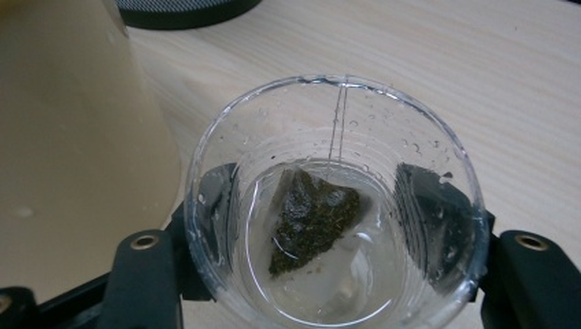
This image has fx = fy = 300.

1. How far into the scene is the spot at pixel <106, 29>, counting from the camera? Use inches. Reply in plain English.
It's 3.8 inches away.
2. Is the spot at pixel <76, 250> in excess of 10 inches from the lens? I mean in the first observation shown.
No
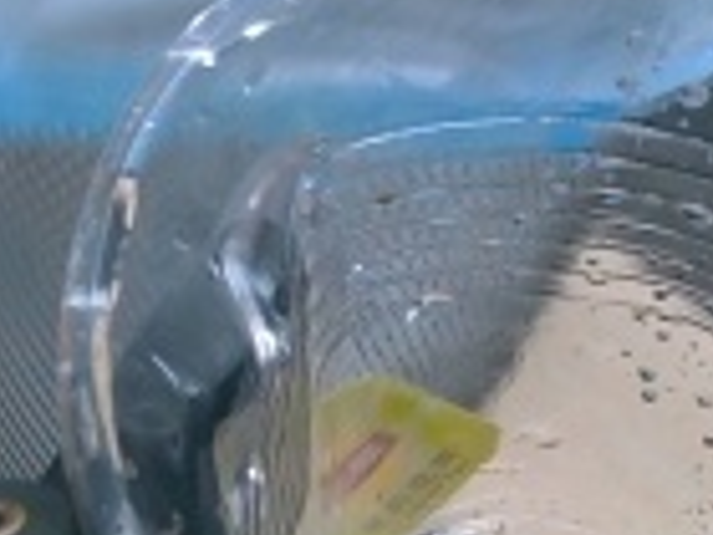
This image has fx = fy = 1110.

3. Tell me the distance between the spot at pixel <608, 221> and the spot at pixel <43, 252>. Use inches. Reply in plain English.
5.2 inches
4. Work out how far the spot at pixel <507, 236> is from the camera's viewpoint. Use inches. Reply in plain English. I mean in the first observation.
2.7 inches.
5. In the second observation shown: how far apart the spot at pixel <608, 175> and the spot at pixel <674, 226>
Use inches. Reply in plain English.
Around 0.5 inches.
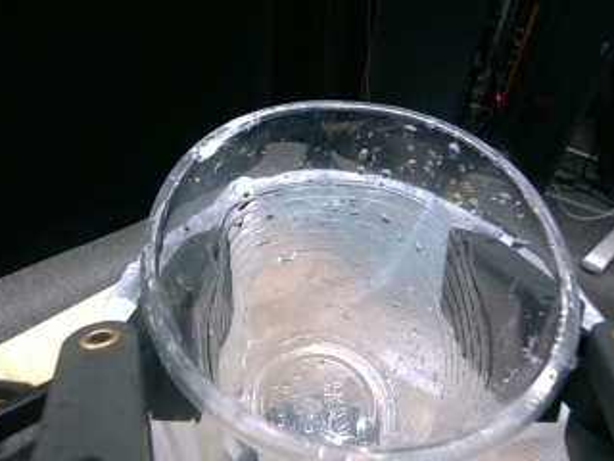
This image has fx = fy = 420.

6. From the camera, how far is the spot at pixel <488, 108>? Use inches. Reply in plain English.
That's 75.0 inches.
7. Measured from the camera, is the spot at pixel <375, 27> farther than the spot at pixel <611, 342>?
Yes
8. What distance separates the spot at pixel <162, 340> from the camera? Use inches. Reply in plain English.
About 2.8 inches.
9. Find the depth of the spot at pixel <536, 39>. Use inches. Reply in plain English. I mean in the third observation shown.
Looks like 66.7 inches.
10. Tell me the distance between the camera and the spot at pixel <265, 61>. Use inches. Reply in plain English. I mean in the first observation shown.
Maybe 9.9 inches.
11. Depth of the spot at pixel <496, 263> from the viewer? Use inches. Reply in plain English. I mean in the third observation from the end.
I'd say 2.6 inches.
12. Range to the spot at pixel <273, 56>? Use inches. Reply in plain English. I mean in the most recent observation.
Depth: 56.9 inches.
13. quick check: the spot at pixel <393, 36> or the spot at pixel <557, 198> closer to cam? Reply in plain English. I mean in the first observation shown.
That's the spot at pixel <557, 198>.
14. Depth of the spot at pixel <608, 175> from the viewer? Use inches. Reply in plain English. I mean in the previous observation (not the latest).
5.9 inches or so.
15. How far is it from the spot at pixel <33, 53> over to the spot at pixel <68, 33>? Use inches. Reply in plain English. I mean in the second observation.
0.2 inches or so.
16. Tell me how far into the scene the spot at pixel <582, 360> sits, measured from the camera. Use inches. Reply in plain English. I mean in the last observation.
Approximately 2.8 inches.
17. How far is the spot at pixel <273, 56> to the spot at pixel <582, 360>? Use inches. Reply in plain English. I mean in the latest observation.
About 59.8 inches apart.
